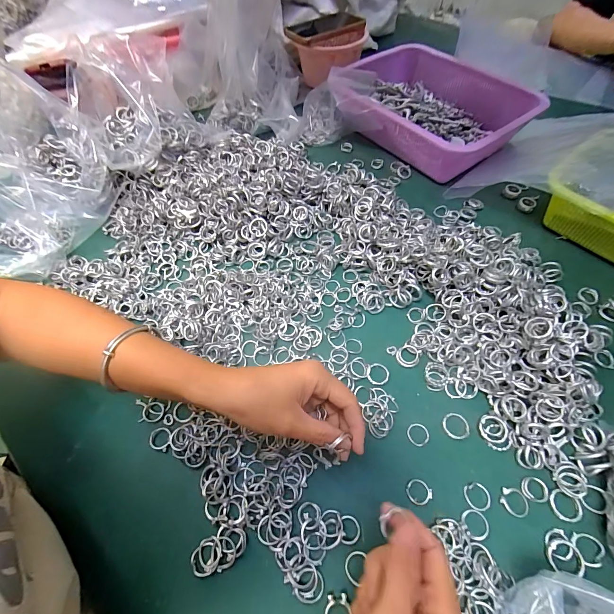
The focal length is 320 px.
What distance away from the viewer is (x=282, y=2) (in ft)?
2.198

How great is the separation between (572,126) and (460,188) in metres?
0.213

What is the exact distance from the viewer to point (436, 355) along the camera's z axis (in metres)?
0.341

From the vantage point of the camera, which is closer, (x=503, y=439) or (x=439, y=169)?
(x=503, y=439)

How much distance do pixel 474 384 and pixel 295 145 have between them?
17.66 inches

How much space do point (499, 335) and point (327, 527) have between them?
0.836 feet

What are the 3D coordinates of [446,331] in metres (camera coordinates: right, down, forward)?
(0.158, 0.028, 0.356)

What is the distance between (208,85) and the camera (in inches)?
27.12

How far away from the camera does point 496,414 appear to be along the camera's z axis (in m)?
0.301

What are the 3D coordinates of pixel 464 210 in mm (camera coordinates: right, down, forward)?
(229, -140, 459)

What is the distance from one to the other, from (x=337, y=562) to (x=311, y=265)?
30.9 cm

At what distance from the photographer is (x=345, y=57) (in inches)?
22.93

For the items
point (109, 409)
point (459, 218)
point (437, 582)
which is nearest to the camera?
point (437, 582)

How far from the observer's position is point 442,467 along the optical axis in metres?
0.287

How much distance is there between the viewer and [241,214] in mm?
443

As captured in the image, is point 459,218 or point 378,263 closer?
point 378,263

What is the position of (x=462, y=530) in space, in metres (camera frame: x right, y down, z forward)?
(0.128, 0.183, 0.259)

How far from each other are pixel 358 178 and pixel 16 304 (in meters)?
0.446

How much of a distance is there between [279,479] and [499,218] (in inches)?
17.72

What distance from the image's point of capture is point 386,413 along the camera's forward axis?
1.026 feet

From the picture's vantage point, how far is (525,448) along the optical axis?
0.288 meters

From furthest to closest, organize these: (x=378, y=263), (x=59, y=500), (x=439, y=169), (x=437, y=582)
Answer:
1. (x=439, y=169)
2. (x=378, y=263)
3. (x=59, y=500)
4. (x=437, y=582)

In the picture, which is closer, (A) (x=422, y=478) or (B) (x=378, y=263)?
(A) (x=422, y=478)
